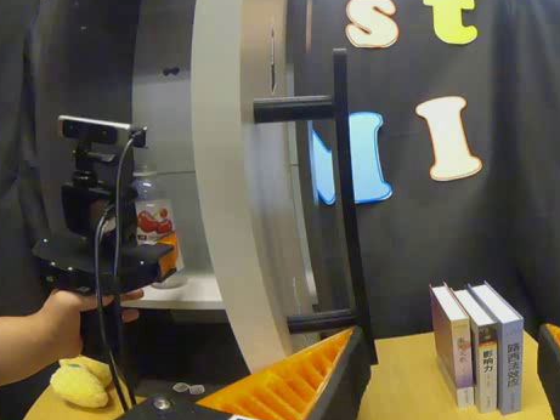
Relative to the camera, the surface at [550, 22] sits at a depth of 808 mm.
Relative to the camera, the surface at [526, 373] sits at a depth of 580 mm.
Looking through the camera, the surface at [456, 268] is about 1036 mm away.
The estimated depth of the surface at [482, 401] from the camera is 515 mm.
